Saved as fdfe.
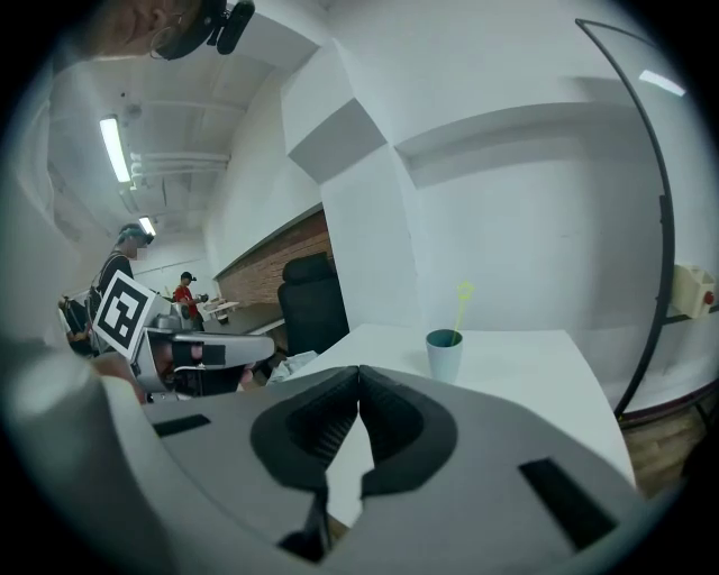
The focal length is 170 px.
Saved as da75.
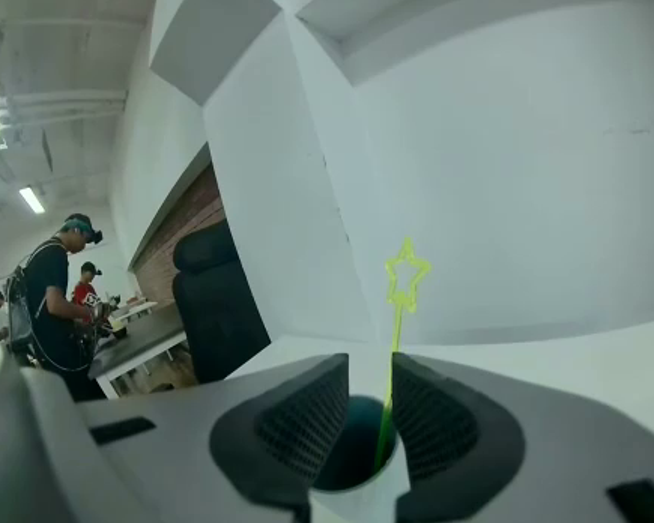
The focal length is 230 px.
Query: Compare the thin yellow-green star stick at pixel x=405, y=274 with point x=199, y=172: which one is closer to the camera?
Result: The thin yellow-green star stick at pixel x=405, y=274.
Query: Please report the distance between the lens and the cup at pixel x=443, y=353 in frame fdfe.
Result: 30.1 centimetres.
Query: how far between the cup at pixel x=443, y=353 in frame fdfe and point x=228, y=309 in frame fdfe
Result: 387.2 centimetres.
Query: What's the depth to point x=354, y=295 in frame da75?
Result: 43.1 centimetres.
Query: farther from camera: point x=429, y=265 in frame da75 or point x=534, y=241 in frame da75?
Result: Point x=429, y=265 in frame da75.
